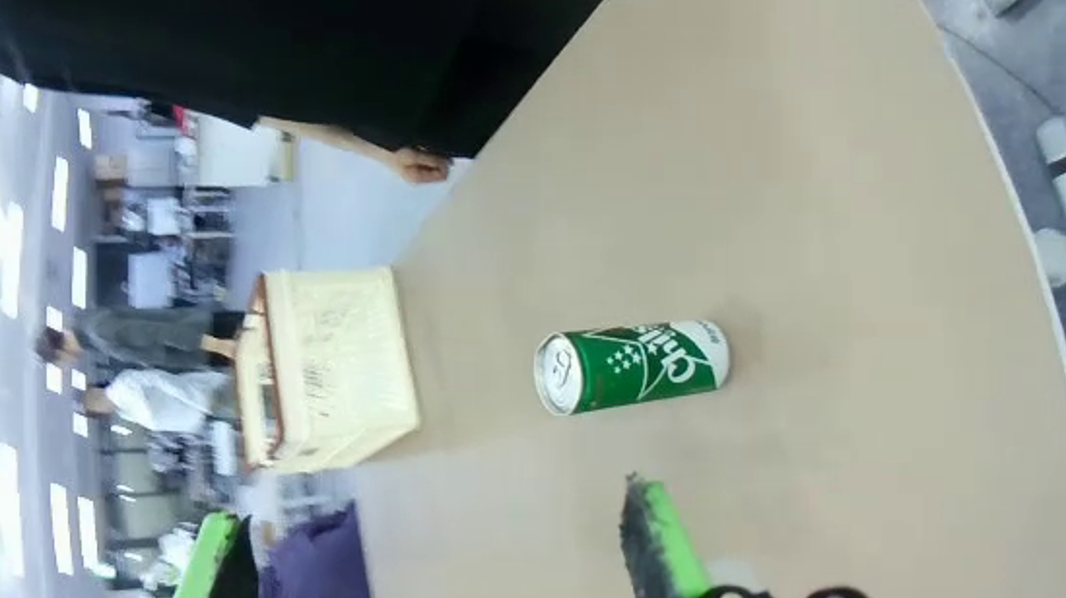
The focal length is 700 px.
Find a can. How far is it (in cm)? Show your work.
Location: (632, 367)
Edges: (628, 326), (635, 403)
Apparent size = √((635 - 628)² + (403 - 326)²) = 77 px
Actual size ≈ 5.1 cm
Depth = focal length × actual size / apparent size = 700 × 5.1 / 77 = 46.4 cm
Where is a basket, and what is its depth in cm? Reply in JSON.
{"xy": [340, 350], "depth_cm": 99.2}
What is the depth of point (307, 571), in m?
2.12
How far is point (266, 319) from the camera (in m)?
0.96
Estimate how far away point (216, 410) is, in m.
3.17
